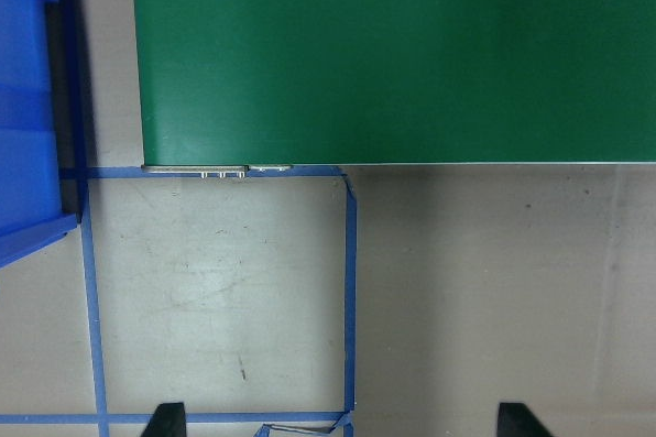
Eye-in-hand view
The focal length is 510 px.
<question>Looking down the gripper's axis, how far ahead of the tips is the blue plastic bin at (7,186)?</question>
<answer>Close to 21.2 centimeters.</answer>
<question>sideways move needed to align with the blue plastic bin?</question>
<answer>Close to 22.7 centimeters left.</answer>
